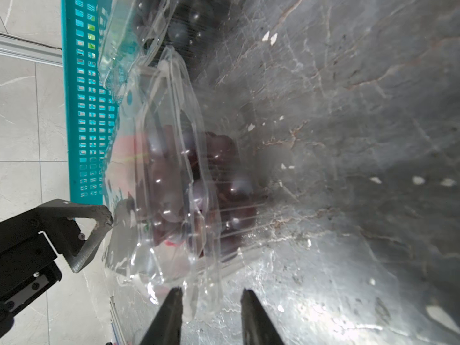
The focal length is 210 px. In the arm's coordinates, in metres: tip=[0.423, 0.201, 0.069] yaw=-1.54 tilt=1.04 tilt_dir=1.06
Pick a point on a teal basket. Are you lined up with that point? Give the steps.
Teal basket: pixel (92, 110)
Spot straight below the gripper: (295, 268)
Error right in the picture ≈ -0.277 m
Error up in the picture ≈ 0.138 m
Picture right, in the arm's axes = (cos(yaw), sin(yaw)) = (cos(-1.54), sin(-1.54)) = (0.031, -1.000)
Picture up, in the arm's axes = (-sin(yaw), cos(yaw)) = (1.000, 0.031)
Move = error right · picture right + error up · picture up = -0.277 · (0.031, -1.000) + 0.138 · (1.000, 0.031) = (0.129, 0.281) m
Target = tip + move = (0.423, 0.201) + (0.129, 0.281) = (0.552, 0.482) m
Length of the move = √(0.129² + 0.281²) = 0.309 m
Lined up (within 0.02 m)? 0.309 ≥ 0.02, so no
